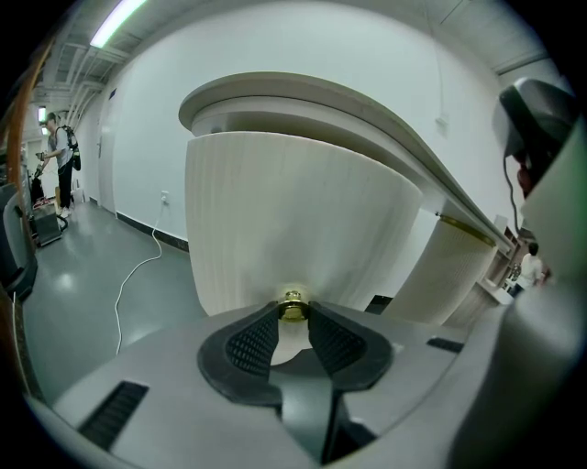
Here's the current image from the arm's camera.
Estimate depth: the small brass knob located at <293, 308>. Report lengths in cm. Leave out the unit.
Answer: 10
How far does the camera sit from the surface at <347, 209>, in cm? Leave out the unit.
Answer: 10
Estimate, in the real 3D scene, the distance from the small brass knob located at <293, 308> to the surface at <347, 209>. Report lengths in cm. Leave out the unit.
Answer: 9
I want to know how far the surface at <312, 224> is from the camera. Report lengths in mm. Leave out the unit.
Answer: 104
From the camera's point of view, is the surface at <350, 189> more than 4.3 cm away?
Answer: yes
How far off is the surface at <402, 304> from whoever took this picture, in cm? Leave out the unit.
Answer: 52
